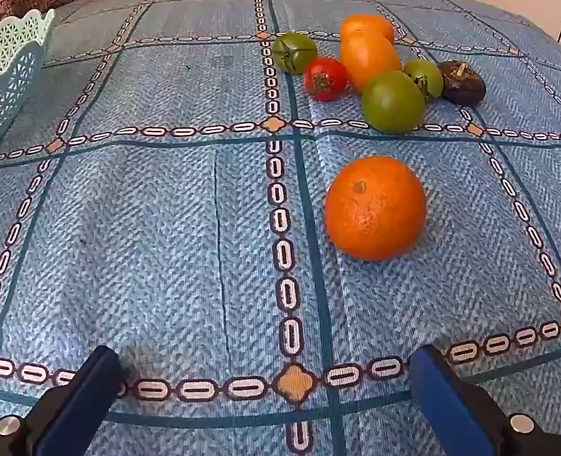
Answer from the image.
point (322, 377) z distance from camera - 10.7 cm.
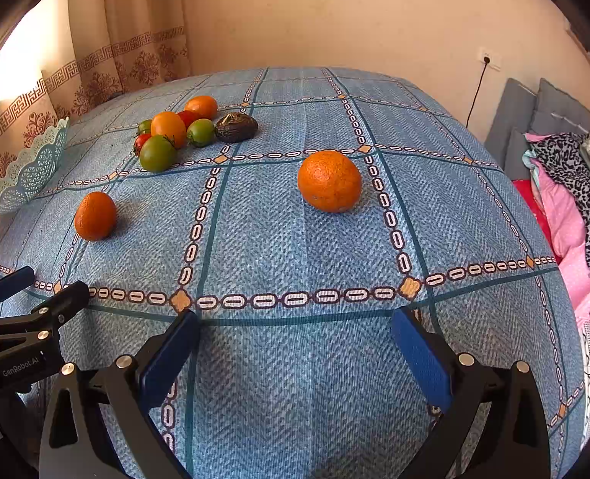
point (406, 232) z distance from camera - 13.6 cm.
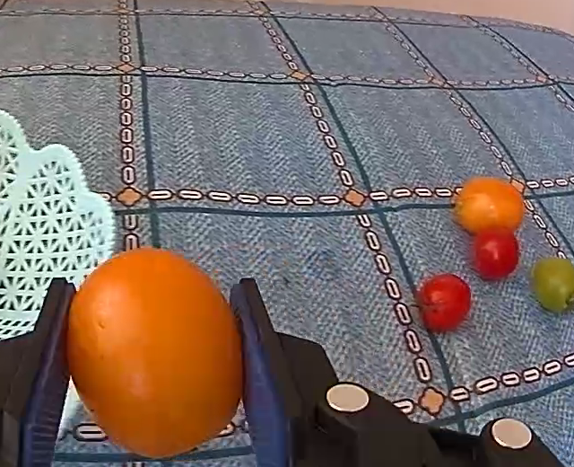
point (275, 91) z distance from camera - 37.8 cm.
